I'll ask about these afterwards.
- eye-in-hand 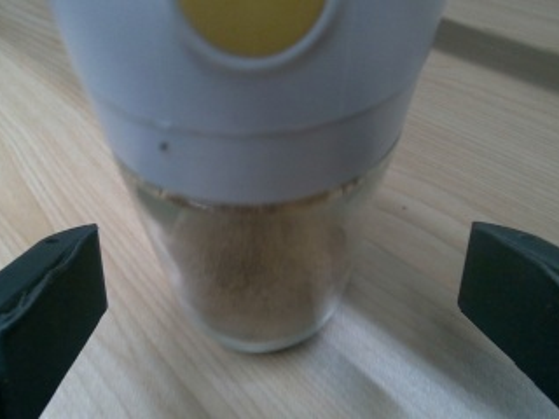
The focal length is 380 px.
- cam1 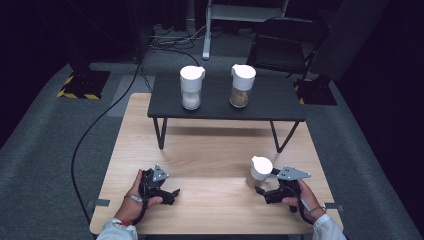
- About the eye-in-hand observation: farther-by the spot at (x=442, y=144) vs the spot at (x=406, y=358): 68 millimetres
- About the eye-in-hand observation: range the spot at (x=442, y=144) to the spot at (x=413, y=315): 96 millimetres
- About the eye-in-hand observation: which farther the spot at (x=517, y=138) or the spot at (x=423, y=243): The spot at (x=517, y=138)
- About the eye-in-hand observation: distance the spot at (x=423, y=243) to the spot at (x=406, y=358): 48 millimetres
